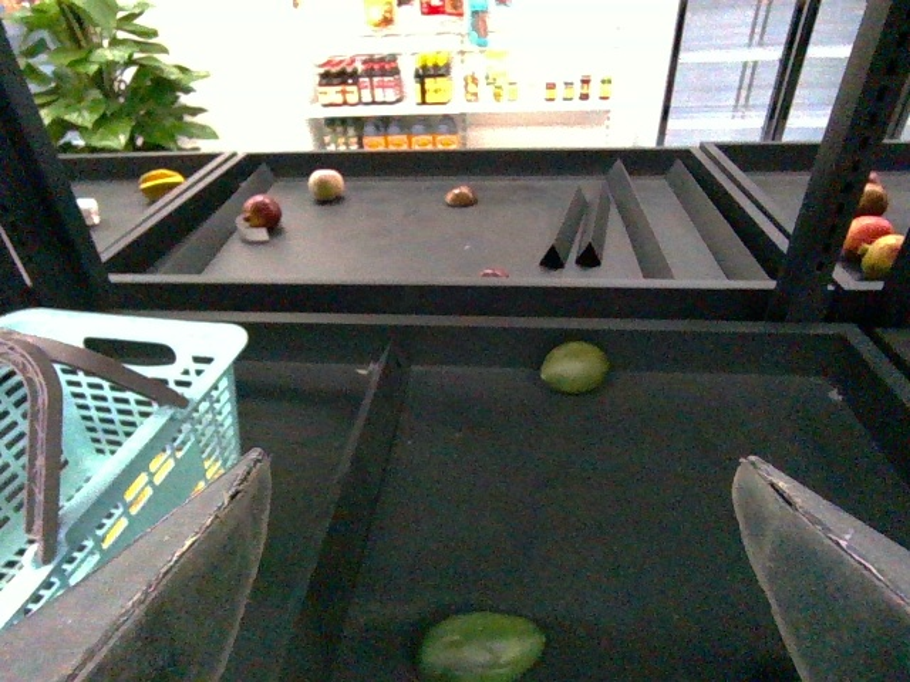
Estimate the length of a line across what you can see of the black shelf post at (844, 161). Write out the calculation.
Physical span ~ 5.8 cm
Edges: (819, 153), (870, 170)
Span in pixels = sqrt((870 - 819)**2 + (170 - 153)**2) = 54 px
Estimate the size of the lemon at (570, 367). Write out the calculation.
Physical span ~ 9.1 cm
Edges: (541, 367), (609, 367)
Span in pixels = 609 - 541 = 68 px
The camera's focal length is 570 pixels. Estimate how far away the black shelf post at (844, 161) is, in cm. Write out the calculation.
Distance from the camera = focal length * physical span / span in pixels = 570 * 5.8 / 54 = 61.2 cm
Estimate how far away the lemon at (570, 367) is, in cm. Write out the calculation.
Distance from the camera = focal length * physical span / span in pixels = 570 * 9.1 / 68 = 76.3 cm
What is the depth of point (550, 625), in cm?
48.8
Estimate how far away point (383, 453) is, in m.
0.66
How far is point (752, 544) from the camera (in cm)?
9.4
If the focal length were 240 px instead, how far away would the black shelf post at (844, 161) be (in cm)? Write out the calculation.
Distance from the camera = focal length * physical span / span in pixels = 240 * 5.8 / 54 = 25.8 cm
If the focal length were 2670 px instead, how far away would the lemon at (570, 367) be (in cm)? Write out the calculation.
Distance from the camera = focal length * physical span / span in pixels = 2670 * 9.1 / 68 = 357.3 cm
